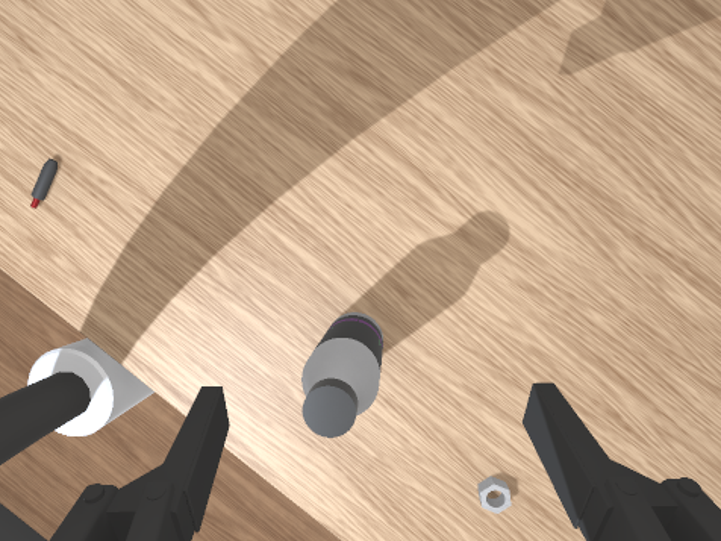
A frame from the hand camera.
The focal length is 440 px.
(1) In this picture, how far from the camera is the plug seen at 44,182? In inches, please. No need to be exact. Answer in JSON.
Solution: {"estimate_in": 16}
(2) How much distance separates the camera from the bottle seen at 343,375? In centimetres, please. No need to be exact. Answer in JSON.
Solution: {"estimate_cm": 26}
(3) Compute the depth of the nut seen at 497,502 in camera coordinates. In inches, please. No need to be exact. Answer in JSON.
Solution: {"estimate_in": 16}
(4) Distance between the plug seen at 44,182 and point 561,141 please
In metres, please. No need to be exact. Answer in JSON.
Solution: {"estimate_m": 0.45}
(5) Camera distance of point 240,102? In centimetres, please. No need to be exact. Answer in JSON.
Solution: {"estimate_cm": 39}
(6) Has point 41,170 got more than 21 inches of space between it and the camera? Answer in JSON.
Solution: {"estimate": false}
